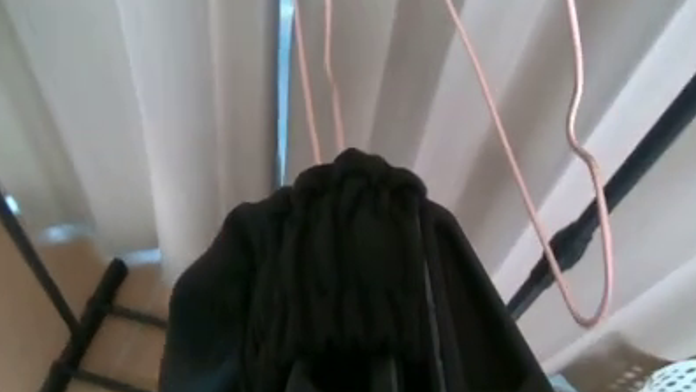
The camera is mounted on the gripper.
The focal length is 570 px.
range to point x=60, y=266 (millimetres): 1395
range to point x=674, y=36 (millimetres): 569
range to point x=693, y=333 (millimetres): 984
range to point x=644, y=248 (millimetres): 849
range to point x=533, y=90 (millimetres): 734
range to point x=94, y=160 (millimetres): 1108
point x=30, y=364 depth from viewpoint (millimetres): 1239
